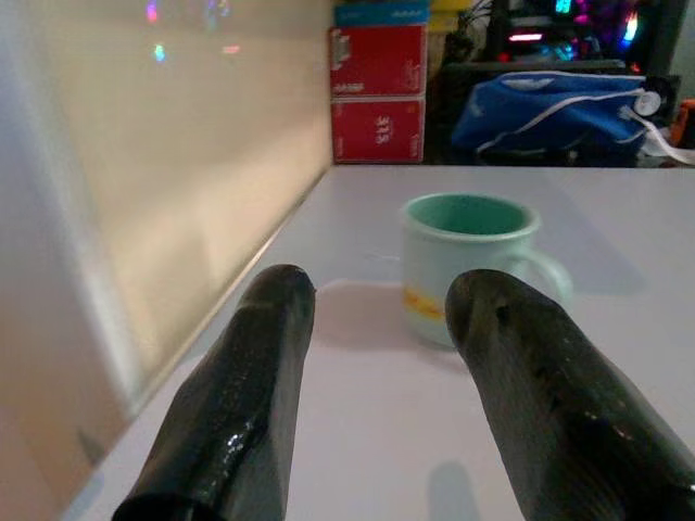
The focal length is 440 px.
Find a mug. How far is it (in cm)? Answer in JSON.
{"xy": [445, 249], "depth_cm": 23.7}
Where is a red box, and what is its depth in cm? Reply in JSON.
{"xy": [363, 71], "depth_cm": 69.5}
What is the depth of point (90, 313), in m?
0.213
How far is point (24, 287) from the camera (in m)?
0.190
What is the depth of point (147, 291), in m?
0.256
